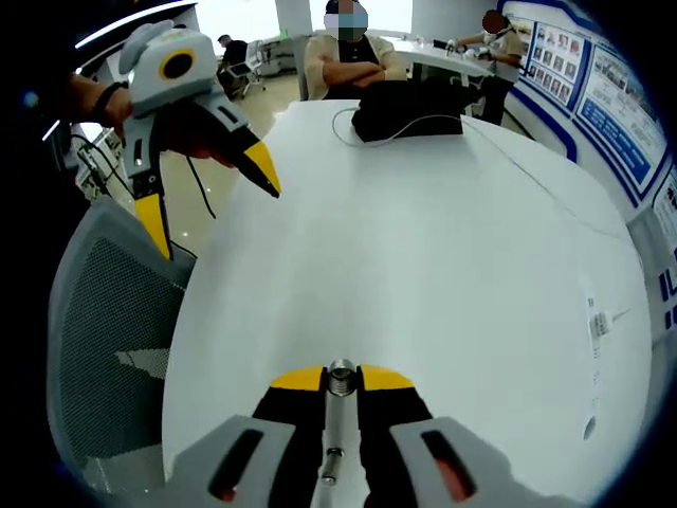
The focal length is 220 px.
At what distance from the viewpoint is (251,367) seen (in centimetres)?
18.2

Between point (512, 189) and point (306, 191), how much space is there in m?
0.34

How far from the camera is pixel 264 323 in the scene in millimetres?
203

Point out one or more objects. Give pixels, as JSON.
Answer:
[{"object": "spring", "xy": [341, 374]}]

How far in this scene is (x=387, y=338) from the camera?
0.635 feet

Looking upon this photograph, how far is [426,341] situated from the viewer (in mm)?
189

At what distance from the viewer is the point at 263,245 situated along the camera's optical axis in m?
0.25

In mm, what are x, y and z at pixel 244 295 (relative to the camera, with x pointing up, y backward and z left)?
(-35, -218, 104)

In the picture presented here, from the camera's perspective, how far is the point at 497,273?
21.7 cm

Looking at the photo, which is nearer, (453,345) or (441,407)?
(441,407)

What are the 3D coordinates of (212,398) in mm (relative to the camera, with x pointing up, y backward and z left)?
(-138, -165, 132)

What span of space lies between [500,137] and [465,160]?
214 millimetres

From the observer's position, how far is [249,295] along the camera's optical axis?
8.56 inches

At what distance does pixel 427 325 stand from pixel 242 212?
263mm

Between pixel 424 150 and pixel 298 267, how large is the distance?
285mm

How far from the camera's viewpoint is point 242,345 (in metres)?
0.19

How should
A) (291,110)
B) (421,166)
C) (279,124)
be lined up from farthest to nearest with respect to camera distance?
(291,110) → (279,124) → (421,166)

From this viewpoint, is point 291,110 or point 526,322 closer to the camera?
point 526,322
